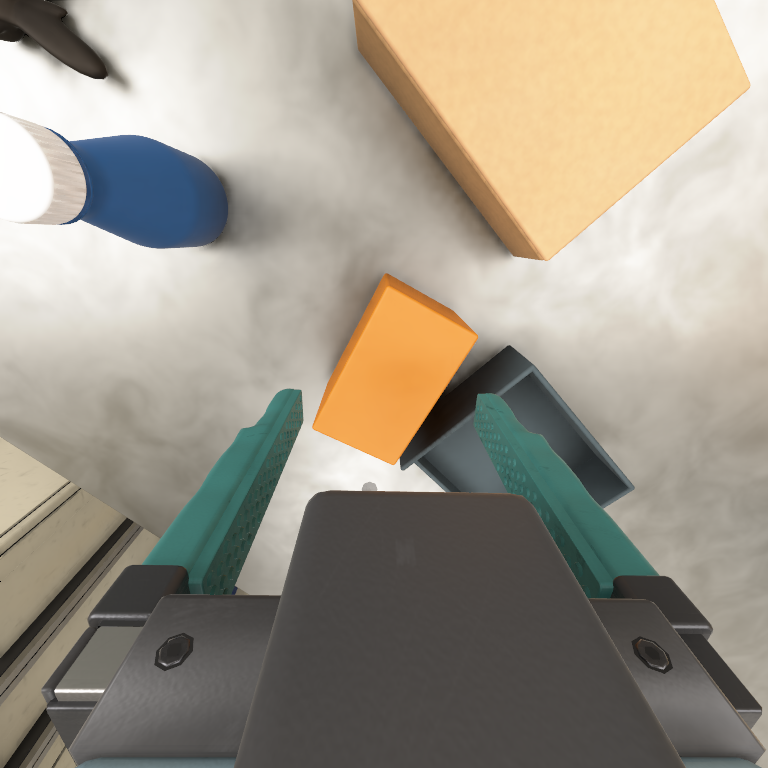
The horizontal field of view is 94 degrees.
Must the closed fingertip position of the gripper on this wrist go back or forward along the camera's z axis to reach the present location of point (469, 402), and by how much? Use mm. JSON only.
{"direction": "forward", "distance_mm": 93}

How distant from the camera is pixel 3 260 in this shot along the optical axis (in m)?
0.25

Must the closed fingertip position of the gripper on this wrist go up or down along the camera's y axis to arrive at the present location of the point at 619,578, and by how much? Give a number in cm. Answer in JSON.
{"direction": "down", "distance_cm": 2.9}

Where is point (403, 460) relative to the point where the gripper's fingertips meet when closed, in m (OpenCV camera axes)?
(0.012, 0.047, 0.102)

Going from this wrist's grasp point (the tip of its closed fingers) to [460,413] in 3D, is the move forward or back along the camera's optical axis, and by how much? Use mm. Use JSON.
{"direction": "forward", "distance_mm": 91}

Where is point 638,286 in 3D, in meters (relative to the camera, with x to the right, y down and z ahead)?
(0.189, -0.073, 0.266)

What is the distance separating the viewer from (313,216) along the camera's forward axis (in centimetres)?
24.5

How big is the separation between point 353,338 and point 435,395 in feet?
0.23

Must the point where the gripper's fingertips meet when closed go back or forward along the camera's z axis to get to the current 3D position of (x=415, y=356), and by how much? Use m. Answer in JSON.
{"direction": "forward", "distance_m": 0.038}

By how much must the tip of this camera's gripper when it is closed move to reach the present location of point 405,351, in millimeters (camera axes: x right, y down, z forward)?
(10, -30, 36)

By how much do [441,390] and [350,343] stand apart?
0.248 feet

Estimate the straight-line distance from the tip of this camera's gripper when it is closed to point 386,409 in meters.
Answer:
0.05

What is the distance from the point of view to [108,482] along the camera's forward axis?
327 mm

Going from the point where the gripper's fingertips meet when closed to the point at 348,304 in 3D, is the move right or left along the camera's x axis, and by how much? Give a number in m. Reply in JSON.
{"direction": "left", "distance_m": 0.029}

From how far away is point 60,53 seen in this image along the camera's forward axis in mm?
196

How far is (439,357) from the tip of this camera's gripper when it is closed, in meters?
0.06

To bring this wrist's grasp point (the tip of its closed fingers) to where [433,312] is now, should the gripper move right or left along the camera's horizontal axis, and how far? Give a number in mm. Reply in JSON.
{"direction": "right", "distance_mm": 25}

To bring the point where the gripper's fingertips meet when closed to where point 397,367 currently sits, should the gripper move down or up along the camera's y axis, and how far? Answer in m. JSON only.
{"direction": "up", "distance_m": 0.021}

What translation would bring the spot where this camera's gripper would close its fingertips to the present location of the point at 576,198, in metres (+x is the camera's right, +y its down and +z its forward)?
(0.101, -0.111, 0.025)

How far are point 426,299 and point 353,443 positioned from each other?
10.5 centimetres
